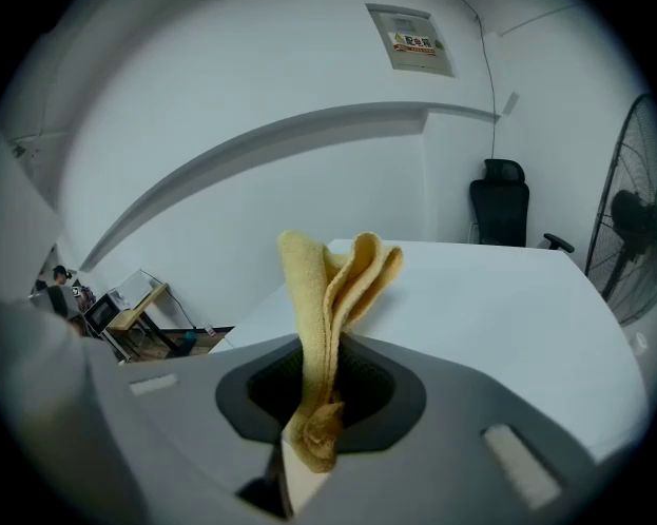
The cloth seen at column 336, row 299 is less than 5cm from camera, true? Yes or no?
no
quick q: pixel column 244, row 314 farther from cam than pixel column 182, row 211? Yes or no?
yes
So how far is the cloth seen at column 336, row 299 from pixel column 226, row 272 in cm? Answer in a sentence.
They're about 138.2cm apart.
Distance of pixel column 274, row 246 relative to pixel column 182, row 279 in cm? Tell me briefly.
About 105.5cm, straight-line.
Nearer to camera: pixel column 274, row 246, or pixel column 221, row 290? Tell me briefly.
Looks like pixel column 274, row 246.
Tell me the distance between the camera and pixel column 226, row 272. Report lengths in cm. Tell me briefly.
Roughly 118.4cm from the viewpoint.
